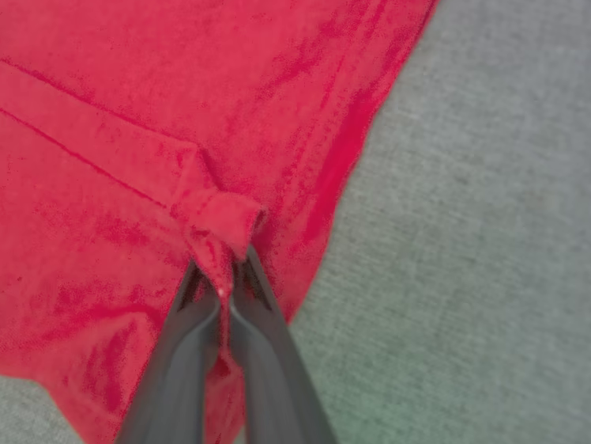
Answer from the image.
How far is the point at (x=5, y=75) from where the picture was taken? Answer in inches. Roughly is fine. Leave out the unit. 4
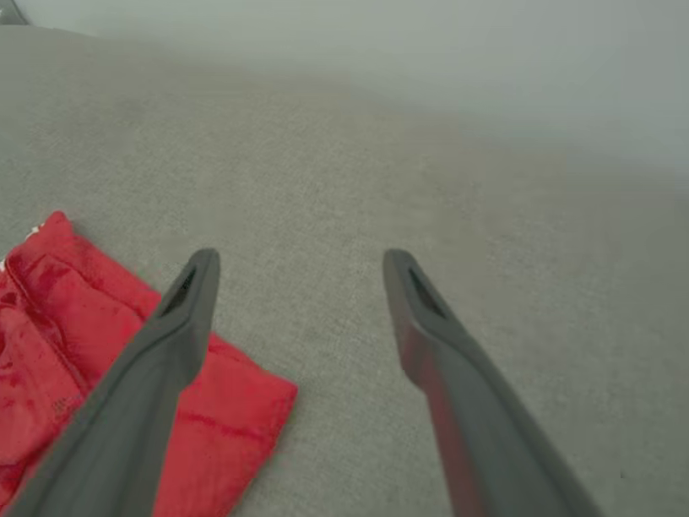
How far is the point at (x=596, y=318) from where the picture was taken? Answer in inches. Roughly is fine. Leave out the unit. 11
